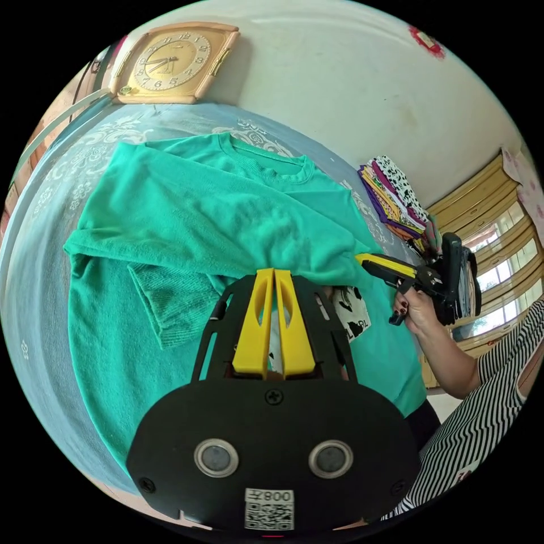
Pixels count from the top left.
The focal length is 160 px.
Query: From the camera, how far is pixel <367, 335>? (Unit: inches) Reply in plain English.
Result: Pixel <367, 335> lies at roughly 11.2 inches from the camera.
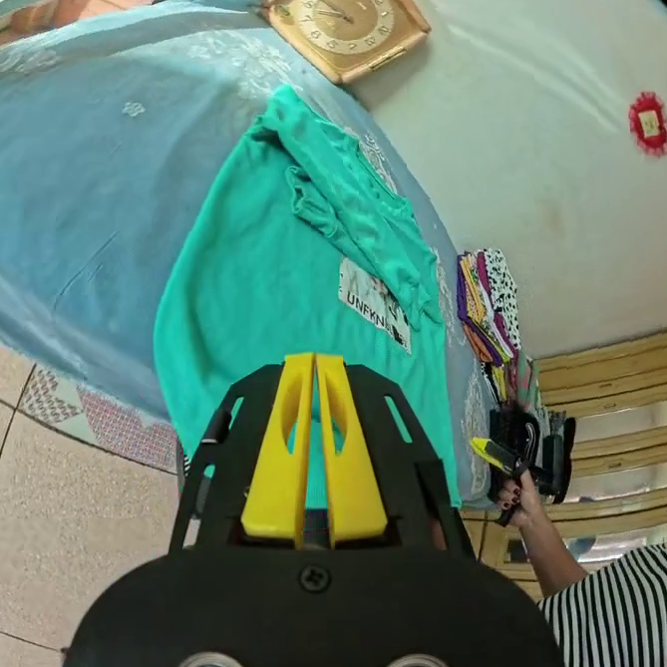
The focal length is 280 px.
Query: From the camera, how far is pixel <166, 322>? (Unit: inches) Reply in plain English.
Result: Pixel <166, 322> lies at roughly 8.7 inches from the camera.
